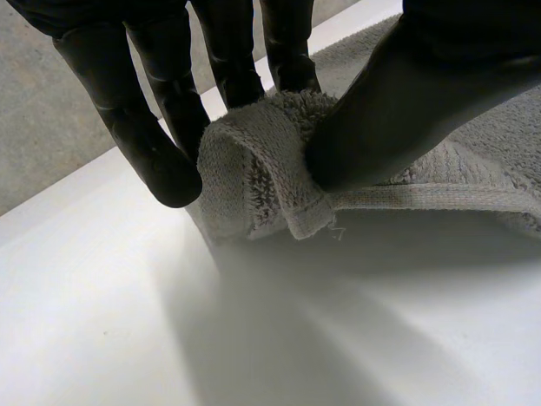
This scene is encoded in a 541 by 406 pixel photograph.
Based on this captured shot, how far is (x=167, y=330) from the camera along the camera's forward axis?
0.199m

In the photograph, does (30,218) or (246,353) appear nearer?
(246,353)

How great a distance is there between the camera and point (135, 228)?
314 millimetres

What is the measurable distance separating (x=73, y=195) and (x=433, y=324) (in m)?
0.479

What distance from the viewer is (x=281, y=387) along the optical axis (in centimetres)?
14.6

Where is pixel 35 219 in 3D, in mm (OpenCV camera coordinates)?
(-316, 22, 456)

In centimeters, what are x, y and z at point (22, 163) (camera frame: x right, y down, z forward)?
(-39.5, -6.3, 54.1)

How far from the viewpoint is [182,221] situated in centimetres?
29.0

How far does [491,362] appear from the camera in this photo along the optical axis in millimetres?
123

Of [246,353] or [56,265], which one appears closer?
[246,353]

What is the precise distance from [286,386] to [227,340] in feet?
0.140

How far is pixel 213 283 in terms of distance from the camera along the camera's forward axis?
21.4 centimetres

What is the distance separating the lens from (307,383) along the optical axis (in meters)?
0.143

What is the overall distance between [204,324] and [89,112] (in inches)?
19.93

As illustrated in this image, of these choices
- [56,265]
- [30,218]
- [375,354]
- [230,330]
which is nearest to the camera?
[375,354]

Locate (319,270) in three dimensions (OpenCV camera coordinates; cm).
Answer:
(2.7, 3.8, 18.9)

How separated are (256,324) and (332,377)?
4.9 cm

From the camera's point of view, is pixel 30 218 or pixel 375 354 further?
pixel 30 218

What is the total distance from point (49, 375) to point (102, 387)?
5.0 centimetres

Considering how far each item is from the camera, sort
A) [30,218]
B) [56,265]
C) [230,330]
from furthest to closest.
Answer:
[30,218] → [56,265] → [230,330]

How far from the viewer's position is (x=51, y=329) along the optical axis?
0.243m

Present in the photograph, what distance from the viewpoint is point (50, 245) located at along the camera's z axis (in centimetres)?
36.1

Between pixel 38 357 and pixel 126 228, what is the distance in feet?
0.418
